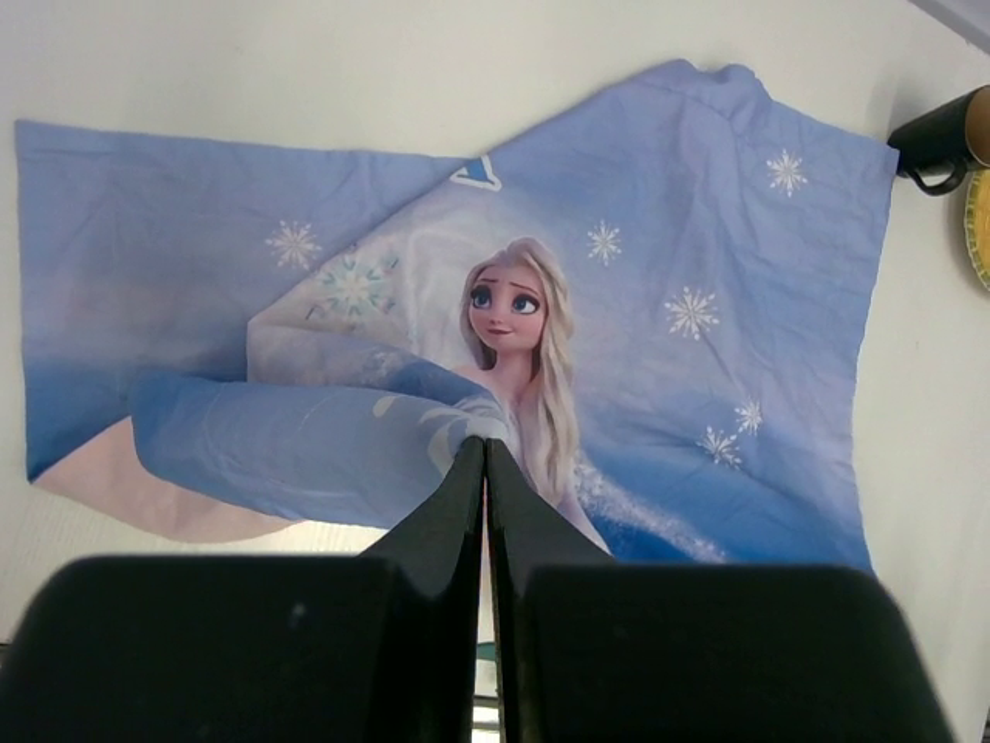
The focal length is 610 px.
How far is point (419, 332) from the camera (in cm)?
42.3
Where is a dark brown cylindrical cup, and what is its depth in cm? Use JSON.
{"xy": [947, 143], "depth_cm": 51.5}
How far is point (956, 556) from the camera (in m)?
0.628
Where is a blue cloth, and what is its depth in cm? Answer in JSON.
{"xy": [252, 301], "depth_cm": 39.6}
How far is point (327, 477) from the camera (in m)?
0.229
